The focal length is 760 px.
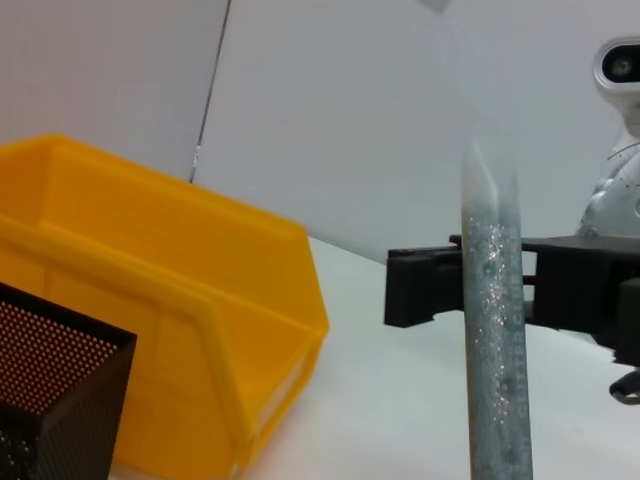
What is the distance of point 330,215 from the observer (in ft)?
2.696

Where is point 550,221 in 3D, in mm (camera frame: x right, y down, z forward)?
(227, -18, 762)

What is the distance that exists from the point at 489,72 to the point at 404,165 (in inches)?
4.77

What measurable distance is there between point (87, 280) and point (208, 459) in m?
0.110

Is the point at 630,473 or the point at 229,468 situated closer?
the point at 229,468

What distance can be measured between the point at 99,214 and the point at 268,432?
0.189 meters

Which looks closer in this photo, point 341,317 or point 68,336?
point 68,336

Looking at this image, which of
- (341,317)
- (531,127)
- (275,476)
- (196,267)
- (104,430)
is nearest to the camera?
(104,430)

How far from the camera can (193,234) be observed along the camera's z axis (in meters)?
0.491

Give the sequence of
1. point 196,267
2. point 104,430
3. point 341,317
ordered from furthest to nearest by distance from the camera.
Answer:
point 341,317, point 196,267, point 104,430

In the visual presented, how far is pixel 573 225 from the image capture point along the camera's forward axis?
29.78 inches

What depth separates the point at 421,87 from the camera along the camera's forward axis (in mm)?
759

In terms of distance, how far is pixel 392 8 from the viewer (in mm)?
745

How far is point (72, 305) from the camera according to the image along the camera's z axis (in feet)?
1.249

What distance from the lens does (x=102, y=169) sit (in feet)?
1.639

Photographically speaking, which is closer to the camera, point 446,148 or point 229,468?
point 229,468

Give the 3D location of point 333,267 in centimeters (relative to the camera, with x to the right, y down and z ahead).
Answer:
(1.4, 2.7, 75.7)

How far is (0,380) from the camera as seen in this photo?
0.354 metres

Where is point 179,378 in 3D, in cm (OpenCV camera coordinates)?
(-7.0, 6.9, 37.7)

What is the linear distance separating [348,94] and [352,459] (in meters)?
0.417

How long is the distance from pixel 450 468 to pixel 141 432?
0.208 meters

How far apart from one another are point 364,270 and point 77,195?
1.111 feet

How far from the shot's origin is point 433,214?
790mm
